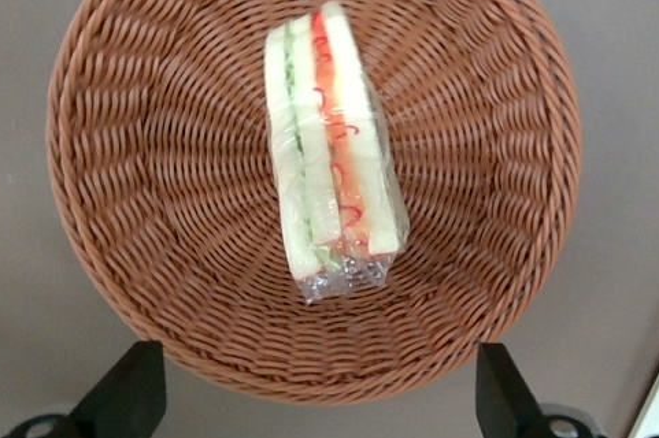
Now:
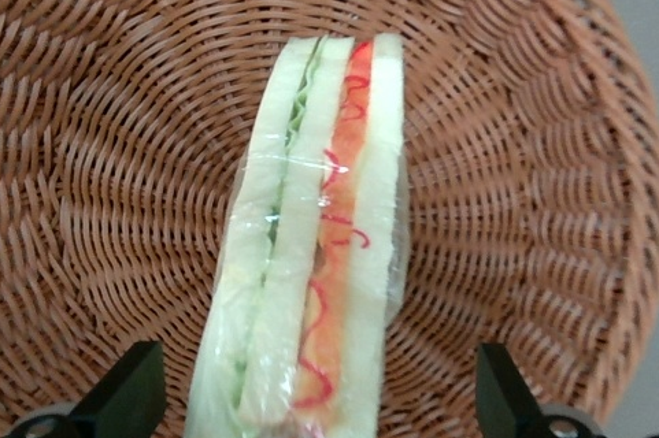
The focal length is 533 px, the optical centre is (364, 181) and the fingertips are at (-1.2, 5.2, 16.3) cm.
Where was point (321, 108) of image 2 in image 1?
[303, 65]
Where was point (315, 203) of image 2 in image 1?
[318, 119]
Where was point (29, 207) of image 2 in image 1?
[146, 213]
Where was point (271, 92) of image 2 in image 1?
[269, 69]
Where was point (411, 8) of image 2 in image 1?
out of view
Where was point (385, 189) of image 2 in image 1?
[359, 95]
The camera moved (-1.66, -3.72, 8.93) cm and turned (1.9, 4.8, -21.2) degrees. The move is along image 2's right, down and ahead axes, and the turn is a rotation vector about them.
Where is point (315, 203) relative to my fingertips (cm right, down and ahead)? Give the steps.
Match in image 1: (318, 119)
Lens distortion: small
Corrected for the turn = (318, 119) rotated by (-1.9, -4.8, 21.2) degrees = (296, 115)
Shift in y = 115 − 203 = -88 px
Pixels from centre = 115 − 181 = -66 px
Depth = (focal length × move down − pixels from centre × move ahead) ÷ shift = (533 × (-3.72) − (-66) × 8.93) ÷ (-88) = (-1982.76 − (-589.38)) ÷ (-88) = -1393.38 ÷ (-88) = 15.8 cm
Right of the camera = (x − centre x) × depth ÷ focal length = (315 − 364) × 15.8 ÷ 533 = -1.5 cm
Down from the camera = (y − centre y) × depth ÷ focal length = (203 − 181) × 15.8 ÷ 533 = 0.7 cm
From the fingertips = (right, down, depth) − fingertips = (-1.5, 0.7, 15.8) − (-1.2, 5.2, 16.3) = (-0.3, -4.5, -0.5) cm
Between the fingers? no
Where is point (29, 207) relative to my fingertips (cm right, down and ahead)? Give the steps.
Match in image 1: (146, 213)
Lens distortion: small
Corrected for the turn = (146, 213) rotated by (-1.9, -4.8, 21.2) degrees = (93, 139)
Shift in y = 139 − 207 = -68 px
Pixels from centre = 139 − 181 = -42 px
Depth = (focal length × move down − pixels from centre × move ahead) ÷ shift = (533 × (-3.72) − (-42) × 8.93) ÷ (-68) = (-1982.76 − (-375.06)) ÷ (-68) = -1607.7 ÷ (-68) = 23.6 cm
Right of the camera = (x − centre x) × depth ÷ focal length = (29 − 364) × 23.6 ÷ 533 = -14.8 cm
Down from the camera = (y − centre y) × depth ÷ focal length = (207 − 181) × 23.6 ÷ 533 = 1.2 cm
From the fingertips = (right, down, depth) − fingertips = (-14.8, 1.2, 23.6) − (-1.2, 5.2, 16.3) = (-13.6, -4.0, 7.3) cm
Between the fingers? no
